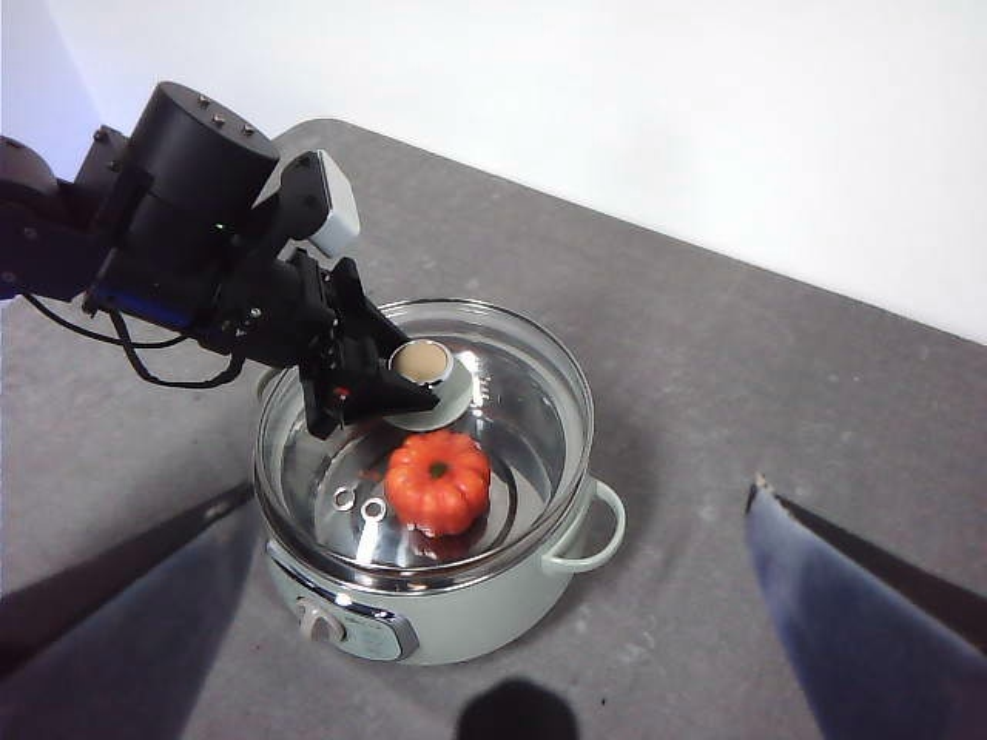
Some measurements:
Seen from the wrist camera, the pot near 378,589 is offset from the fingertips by 8 cm left.
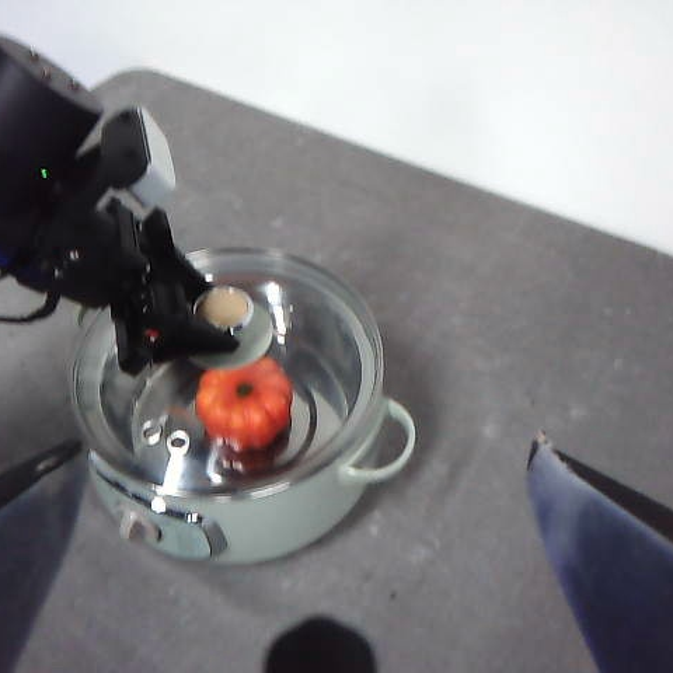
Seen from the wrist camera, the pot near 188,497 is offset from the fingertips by 8 cm left.
